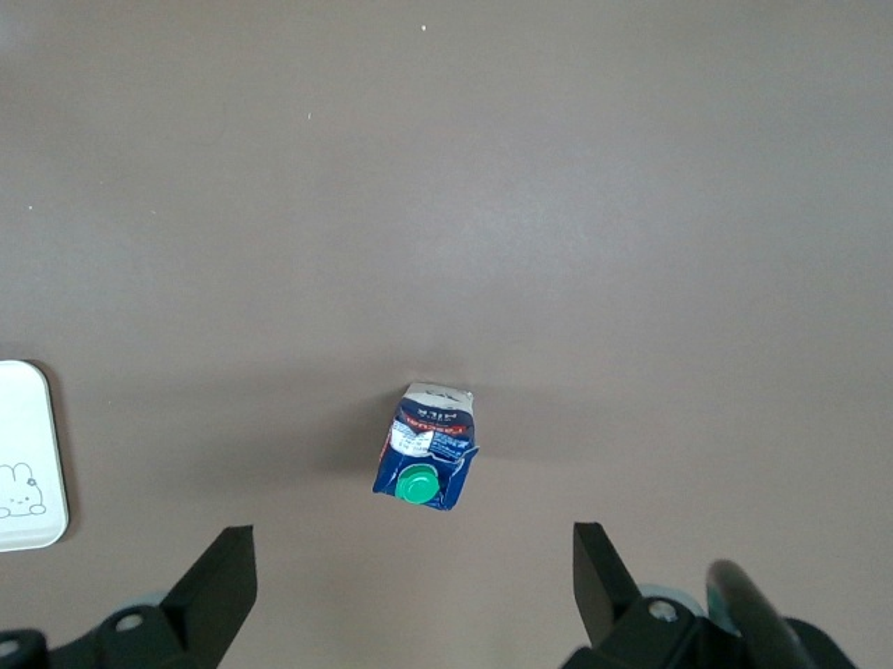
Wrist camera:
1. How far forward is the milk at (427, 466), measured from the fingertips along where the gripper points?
About 25.8 centimetres along the axis.
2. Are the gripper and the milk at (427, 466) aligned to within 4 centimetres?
no
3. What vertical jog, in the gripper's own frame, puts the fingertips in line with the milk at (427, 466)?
Shift 7.3 centimetres down.
